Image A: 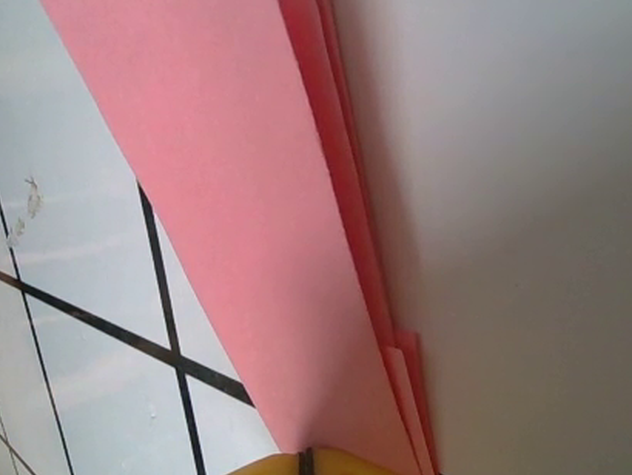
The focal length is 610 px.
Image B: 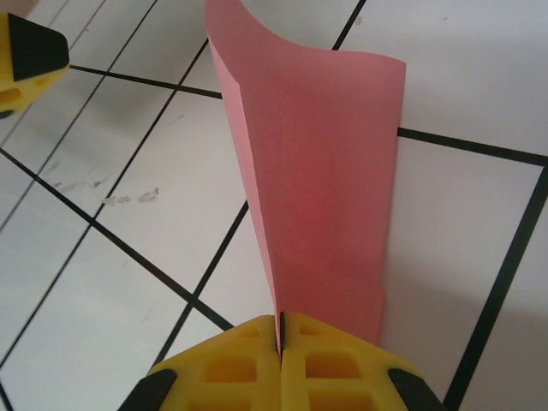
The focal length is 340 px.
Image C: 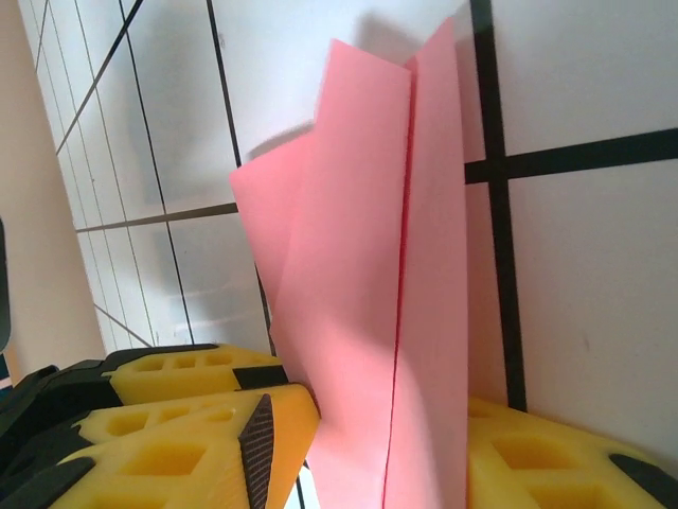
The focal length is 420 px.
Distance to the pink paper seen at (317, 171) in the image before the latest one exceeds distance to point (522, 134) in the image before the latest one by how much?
Approx. 30 millimetres
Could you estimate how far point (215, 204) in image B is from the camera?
Approx. 164 millimetres
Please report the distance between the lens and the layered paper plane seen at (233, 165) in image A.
Approx. 86 millimetres
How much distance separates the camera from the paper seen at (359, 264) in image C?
Approx. 98 millimetres
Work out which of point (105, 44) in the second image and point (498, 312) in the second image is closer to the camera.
Point (498, 312) in the second image
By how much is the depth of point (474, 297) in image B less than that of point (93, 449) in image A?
84 millimetres
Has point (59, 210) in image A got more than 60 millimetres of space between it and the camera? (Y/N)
Y
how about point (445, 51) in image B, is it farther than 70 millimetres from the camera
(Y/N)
Y
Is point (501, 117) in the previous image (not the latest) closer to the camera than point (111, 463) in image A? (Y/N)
Y
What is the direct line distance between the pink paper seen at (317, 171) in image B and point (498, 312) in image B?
Approx. 80 millimetres
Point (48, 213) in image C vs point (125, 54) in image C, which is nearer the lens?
Point (125, 54) in image C
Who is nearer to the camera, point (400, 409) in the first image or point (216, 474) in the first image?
Point (400, 409) in the first image
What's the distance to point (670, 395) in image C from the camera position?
Approx. 61 millimetres
